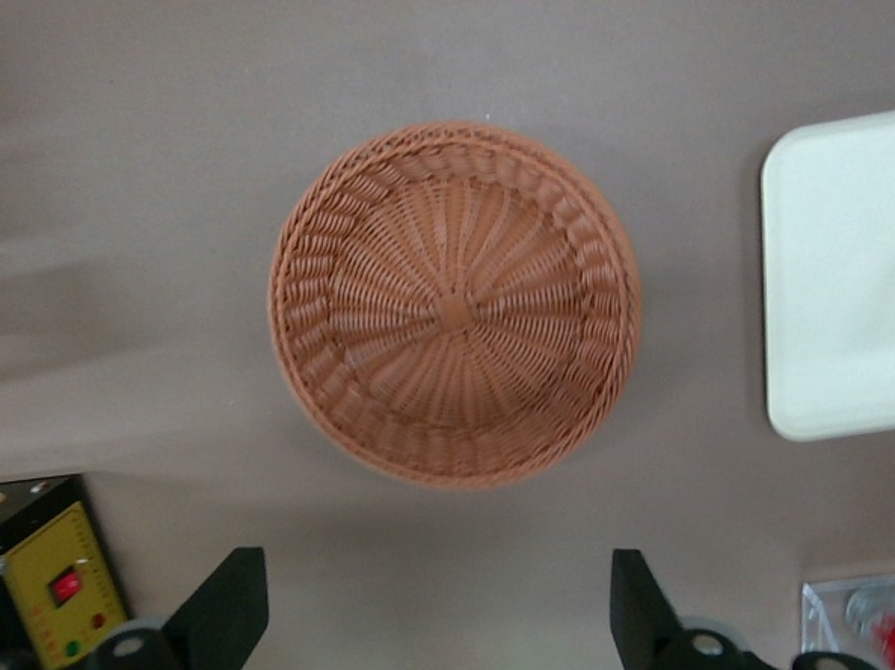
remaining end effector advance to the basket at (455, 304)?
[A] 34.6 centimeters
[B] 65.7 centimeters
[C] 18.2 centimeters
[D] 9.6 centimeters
[A]
